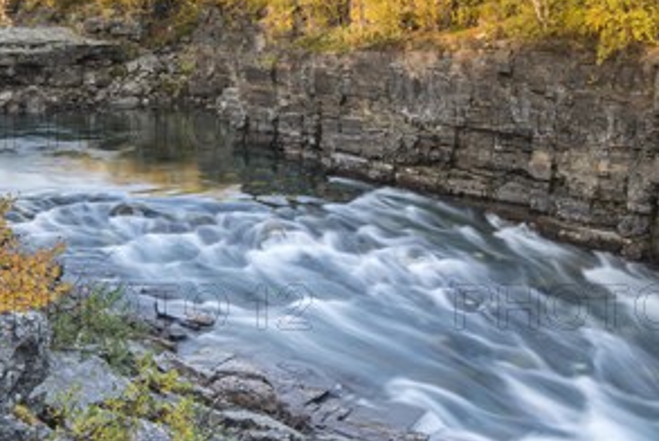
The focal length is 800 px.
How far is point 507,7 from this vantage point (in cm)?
3594

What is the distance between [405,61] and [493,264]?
13.7 meters

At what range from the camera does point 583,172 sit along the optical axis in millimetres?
31665

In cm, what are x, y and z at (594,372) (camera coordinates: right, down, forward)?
(684, 394, 2226)

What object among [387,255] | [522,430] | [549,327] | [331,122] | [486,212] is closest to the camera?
[522,430]

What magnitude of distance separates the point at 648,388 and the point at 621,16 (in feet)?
47.9

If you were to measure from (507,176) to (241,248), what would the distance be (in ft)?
40.8

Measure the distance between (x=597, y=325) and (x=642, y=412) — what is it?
450 centimetres

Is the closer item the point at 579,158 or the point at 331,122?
the point at 579,158

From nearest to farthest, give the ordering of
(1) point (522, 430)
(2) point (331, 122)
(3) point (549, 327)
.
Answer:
(1) point (522, 430) → (3) point (549, 327) → (2) point (331, 122)

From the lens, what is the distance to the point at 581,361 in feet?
74.4

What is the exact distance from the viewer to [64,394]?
10.6 metres

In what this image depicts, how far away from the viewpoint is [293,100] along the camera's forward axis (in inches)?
1820

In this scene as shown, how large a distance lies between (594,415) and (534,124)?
52.3 ft

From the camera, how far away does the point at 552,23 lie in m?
33.8

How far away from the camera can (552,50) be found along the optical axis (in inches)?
1300

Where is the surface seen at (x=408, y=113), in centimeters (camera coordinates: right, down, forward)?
(366, -513, 3889)

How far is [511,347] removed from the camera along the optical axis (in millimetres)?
22931

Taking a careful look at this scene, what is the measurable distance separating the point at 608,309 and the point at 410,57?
1716 cm

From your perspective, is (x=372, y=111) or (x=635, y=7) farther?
(x=372, y=111)

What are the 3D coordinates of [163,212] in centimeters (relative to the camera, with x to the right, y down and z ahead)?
(-676, -33, 3196)

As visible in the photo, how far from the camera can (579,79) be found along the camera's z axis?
3183 centimetres

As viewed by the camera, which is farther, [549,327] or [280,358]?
[549,327]
